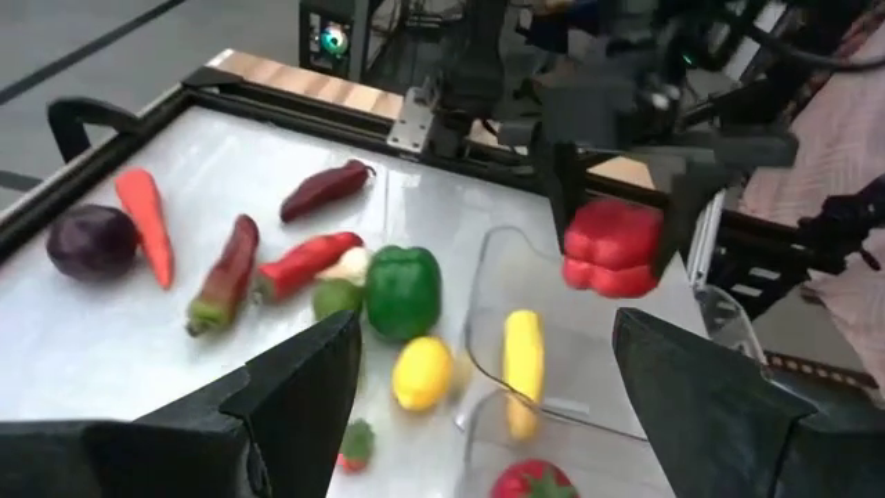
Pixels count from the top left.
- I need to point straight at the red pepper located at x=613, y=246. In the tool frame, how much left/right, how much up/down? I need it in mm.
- It's 97 mm right and 39 mm down in the gripper's frame.
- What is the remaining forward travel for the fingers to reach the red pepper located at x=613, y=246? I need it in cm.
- Approx. 17.7 cm.
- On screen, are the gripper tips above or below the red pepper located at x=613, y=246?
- The gripper tips appear below the red pepper located at x=613, y=246 in the image.
